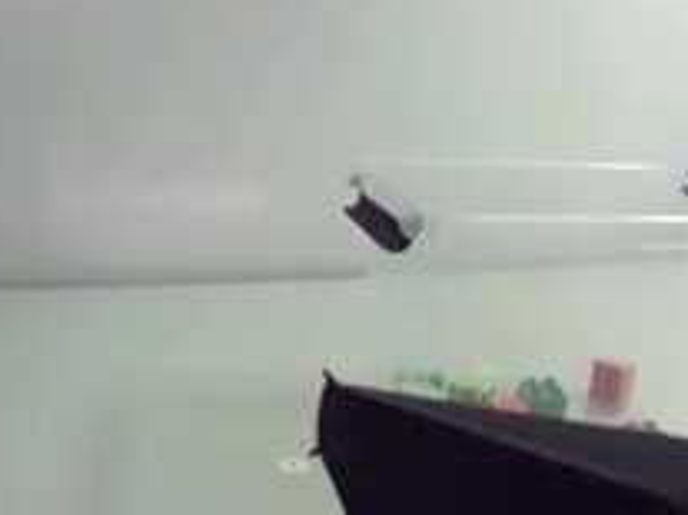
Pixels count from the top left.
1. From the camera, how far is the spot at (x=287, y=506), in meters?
0.424 m, roughly.
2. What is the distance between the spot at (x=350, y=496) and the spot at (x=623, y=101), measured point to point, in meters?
That's roughly 0.985 m.
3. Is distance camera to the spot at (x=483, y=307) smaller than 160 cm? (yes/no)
Yes.
